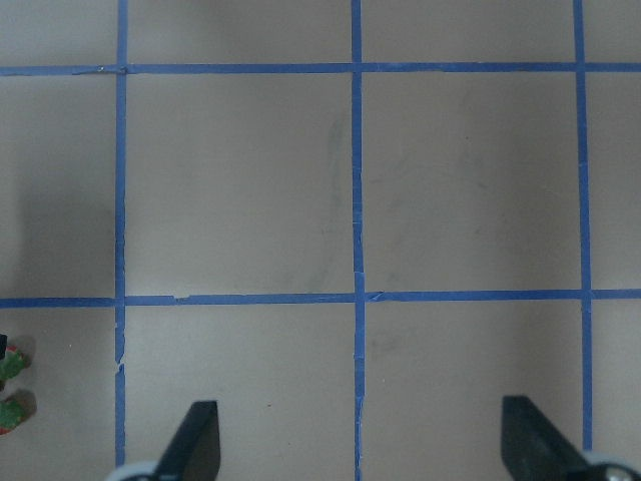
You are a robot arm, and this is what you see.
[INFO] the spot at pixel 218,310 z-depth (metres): 0.47
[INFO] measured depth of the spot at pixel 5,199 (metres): 0.47
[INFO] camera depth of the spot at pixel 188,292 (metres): 0.47
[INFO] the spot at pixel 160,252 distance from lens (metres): 0.47
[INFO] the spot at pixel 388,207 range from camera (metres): 0.48
